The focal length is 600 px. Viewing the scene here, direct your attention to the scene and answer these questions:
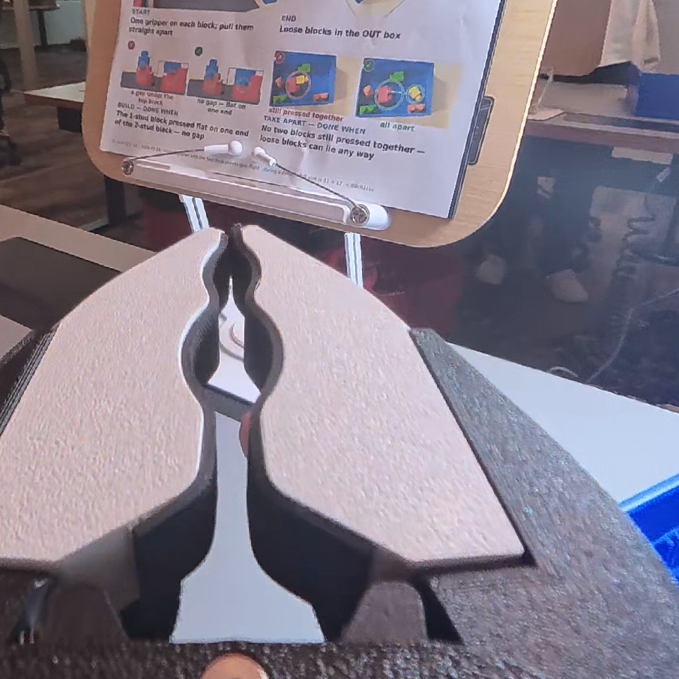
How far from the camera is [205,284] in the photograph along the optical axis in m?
0.104

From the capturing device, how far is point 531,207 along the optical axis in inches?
94.79

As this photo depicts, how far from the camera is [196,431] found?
0.078m

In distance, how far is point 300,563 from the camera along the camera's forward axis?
7.5cm

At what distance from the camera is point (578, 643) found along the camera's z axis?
65mm

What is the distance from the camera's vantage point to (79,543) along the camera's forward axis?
64mm

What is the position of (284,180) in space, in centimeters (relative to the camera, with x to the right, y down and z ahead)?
(-4.2, -11.1, 40.3)

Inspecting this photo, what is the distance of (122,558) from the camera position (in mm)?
66

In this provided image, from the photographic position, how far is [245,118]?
0.406 metres

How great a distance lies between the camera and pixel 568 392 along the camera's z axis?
1.702 feet

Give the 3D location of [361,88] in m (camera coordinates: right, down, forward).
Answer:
(0.010, -0.161, 0.376)

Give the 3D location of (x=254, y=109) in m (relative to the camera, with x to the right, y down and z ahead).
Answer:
(-0.063, -0.162, 0.403)
